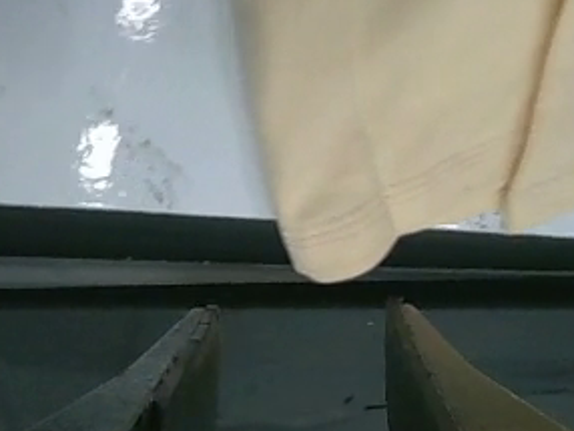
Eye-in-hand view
The real-world distance between the spot at pixel (528, 219) and the spot at pixel (161, 33) is approximately 14.6 cm.
The real-world distance between the spot at pixel (296, 407) and the spot at pixel (428, 101) is approximately 15.3 cm.
The real-world distance between the spot at pixel (123, 149) and the spot at pixel (63, 79) is approximately 2.7 cm.
Measured from the camera, the spot at pixel (428, 101) is 21.6 cm away.
